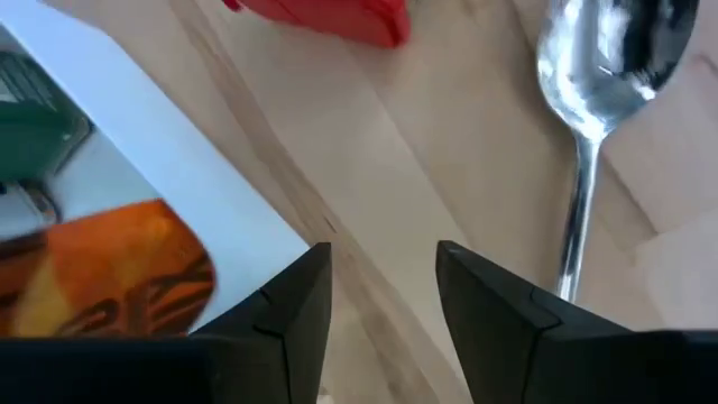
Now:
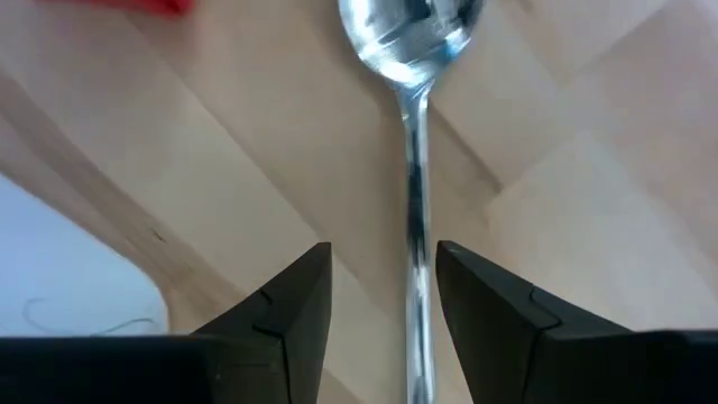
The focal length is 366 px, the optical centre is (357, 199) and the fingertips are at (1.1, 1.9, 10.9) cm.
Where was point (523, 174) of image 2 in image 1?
[682, 225]
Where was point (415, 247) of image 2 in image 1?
[561, 272]
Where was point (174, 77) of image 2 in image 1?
[374, 98]
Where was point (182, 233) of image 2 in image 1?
[351, 226]
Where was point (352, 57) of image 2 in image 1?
[539, 104]
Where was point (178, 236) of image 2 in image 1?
[349, 231]
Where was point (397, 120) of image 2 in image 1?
[569, 158]
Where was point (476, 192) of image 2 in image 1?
[628, 233]
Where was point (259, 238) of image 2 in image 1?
[417, 241]
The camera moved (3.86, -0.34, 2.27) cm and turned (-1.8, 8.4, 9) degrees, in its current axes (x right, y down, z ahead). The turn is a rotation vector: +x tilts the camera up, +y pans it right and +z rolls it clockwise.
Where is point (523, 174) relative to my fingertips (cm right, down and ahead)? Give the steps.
Match in image 1: (682, 225)
Lens distortion: small
With the camera's turn undone = (682, 225) rotated by (1.8, -8.4, -9) degrees = (596, 170)
Disparity in x = 596 − 523 = 73 px
Pixels from centre = 596 − 357 = 239 px
Depth = (focal length × move right − pixels from centre × move ahead) ÷ disparity = (366 × 3.86 − 239 × 2.27) ÷ 73 = (1412.76 − 542.53) ÷ 73 = 870.23 ÷ 73 = 11.9 cm
Right of the camera = (x − centre x) × depth ÷ focal length = (523 − 357) × 11.9 ÷ 366 = 5.4 cm
Down from the camera = (y − centre y) × depth ÷ focal length = (174 − 199) × 11.9 ÷ 366 = -0.8 cm
From the fingertips = (right, down, depth) − fingertips = (5.4, -0.8, 11.9) − (1.1, 1.9, 10.9) = (4.3, -2.7, 1.0) cm
Would the fingertips close on that exact spot? no
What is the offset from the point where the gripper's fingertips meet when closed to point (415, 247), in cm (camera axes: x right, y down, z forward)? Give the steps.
Match in image 1: (561, 272)
Lens distortion: small
With the camera's turn undone = (561, 272) rotated by (1.8, -8.4, -9) degrees = (502, 229)
Disparity in x = 502 − 415 = 87 px
Pixels from centre = 502 − 357 = 145 px
Depth = (focal length × move right − pixels from centre × move ahead) ÷ disparity = (366 × 3.86 − 145 × 2.27) ÷ 87 = (1412.76 − 329.15) ÷ 87 = 1083.61 ÷ 87 = 12.5 cm
Right of the camera = (x − centre x) × depth ÷ focal length = (415 − 357) × 12.5 ÷ 366 = 2.0 cm
Down from the camera = (y − centre y) × depth ÷ focal length = (247 − 199) × 12.5 ÷ 366 = 1.6 cm
From the fingertips = (right, down, depth) − fingertips = (2.0, 1.6, 12.5) − (1.1, 1.9, 10.9) = (0.9, -0.3, 1.6) cm
Would the fingertips close on that exact spot? maybe
